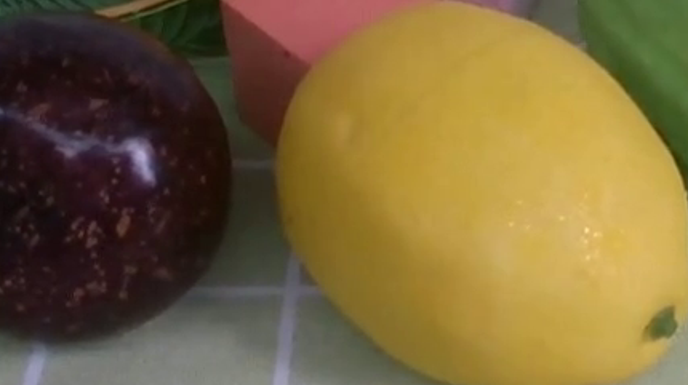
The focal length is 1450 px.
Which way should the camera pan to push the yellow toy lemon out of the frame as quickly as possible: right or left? left
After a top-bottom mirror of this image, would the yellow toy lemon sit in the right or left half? right
